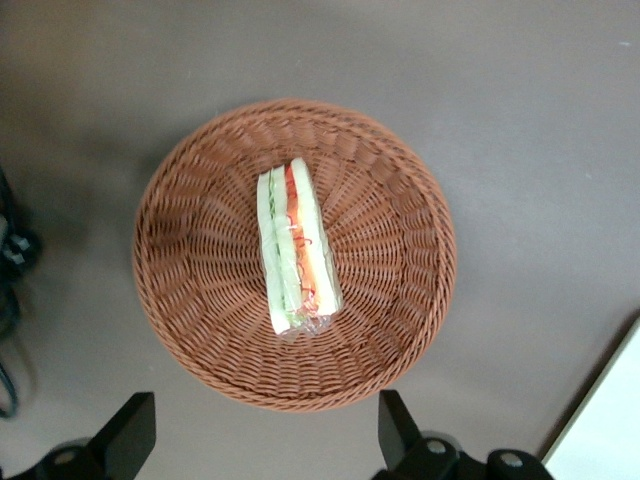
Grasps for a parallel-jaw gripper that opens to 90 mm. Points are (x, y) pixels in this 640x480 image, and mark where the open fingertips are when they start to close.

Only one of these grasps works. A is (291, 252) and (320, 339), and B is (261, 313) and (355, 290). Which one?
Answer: B

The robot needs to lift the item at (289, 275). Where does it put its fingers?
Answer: [[257, 279], [337, 260]]

